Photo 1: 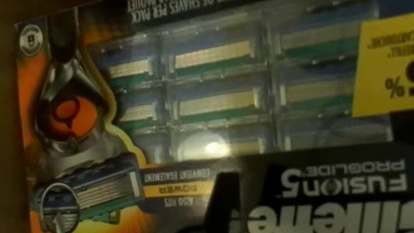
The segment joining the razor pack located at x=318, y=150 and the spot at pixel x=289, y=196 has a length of 0.7 inches.
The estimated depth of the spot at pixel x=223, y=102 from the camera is 6.7 inches.
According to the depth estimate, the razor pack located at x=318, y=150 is 5.9 inches from the camera.
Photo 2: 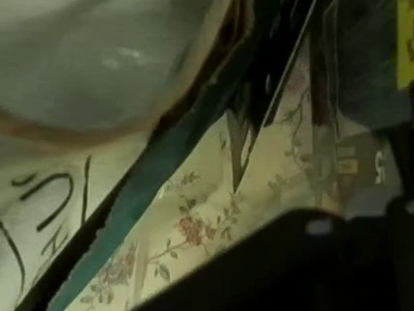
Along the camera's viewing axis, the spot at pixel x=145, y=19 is 7.4 inches out.
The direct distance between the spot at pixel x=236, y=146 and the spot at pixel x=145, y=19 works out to 10.2 inches.
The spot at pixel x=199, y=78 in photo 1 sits 6.9 inches from the camera.
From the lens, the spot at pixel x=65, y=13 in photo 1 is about 8.0 inches away.
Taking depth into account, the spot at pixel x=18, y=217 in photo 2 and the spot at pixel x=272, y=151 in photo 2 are 15.2 inches apart.
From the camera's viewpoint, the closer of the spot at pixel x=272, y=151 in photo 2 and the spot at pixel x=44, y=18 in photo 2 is the spot at pixel x=44, y=18 in photo 2.
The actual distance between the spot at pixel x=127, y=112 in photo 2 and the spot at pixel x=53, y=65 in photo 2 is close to 0.8 inches.
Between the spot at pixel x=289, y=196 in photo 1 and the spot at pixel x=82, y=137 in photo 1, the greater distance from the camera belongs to the spot at pixel x=82, y=137 in photo 1.
